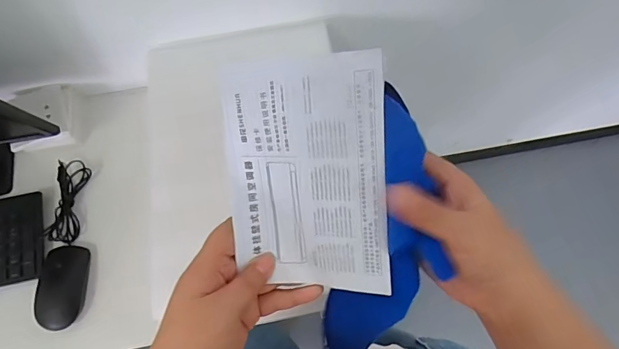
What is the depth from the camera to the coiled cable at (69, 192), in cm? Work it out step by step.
Edges: (77, 159), (60, 242)
Real size across the line of sight ≈ 12.1 cm
Size in the image = √((77 − 60)² + (242 − 159)²) = 85 px
Focal length ≈ 410 px
Distance from the camera = focal length × real size ÷ size in the image = 410 × 12.1 ÷ 85 = 58.4 cm
